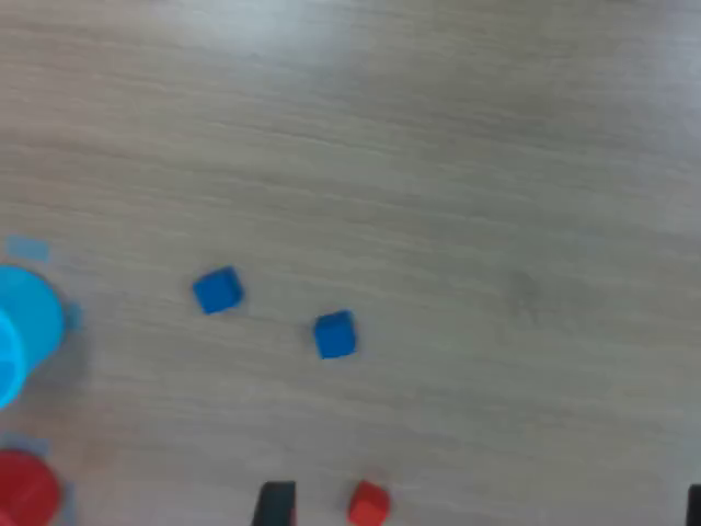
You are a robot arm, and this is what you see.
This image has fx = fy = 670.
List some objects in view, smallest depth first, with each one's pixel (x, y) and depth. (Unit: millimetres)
- blue cube: [221, 289], 487 mm
- blue cube: [334, 333], 488 mm

